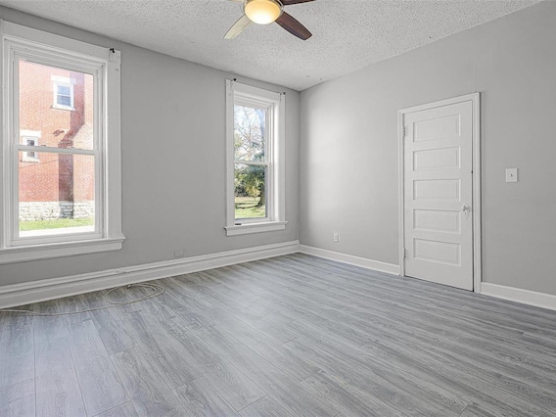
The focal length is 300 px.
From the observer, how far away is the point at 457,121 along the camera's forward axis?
10.9ft

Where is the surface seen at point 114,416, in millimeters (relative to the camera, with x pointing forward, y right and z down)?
(1448, -786, 996)

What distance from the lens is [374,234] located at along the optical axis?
418 centimetres

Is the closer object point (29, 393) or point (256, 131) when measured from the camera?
point (29, 393)

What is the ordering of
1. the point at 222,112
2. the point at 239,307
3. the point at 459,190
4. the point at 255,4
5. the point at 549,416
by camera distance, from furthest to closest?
the point at 222,112 → the point at 459,190 → the point at 239,307 → the point at 255,4 → the point at 549,416

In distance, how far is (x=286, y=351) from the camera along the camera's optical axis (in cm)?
204

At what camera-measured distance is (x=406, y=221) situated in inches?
150

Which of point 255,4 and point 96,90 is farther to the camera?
point 96,90

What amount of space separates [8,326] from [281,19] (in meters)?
3.29

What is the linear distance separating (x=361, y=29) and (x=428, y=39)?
85 centimetres

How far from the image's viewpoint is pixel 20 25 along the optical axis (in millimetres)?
2850

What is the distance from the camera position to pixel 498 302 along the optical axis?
114 inches

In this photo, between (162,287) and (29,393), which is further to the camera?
(162,287)

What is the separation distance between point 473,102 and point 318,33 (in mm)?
1794

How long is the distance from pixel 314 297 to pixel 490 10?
3245mm

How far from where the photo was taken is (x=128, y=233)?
3.54 metres

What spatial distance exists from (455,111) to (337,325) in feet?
8.68

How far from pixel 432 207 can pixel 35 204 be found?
4297 millimetres

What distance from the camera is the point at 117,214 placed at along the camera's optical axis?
11.3 feet

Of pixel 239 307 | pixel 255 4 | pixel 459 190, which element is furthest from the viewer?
pixel 459 190

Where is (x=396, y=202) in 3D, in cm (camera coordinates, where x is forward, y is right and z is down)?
(391, 153, -8)

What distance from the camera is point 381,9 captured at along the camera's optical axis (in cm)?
285

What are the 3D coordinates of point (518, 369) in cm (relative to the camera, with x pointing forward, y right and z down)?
(184, 145, 97)
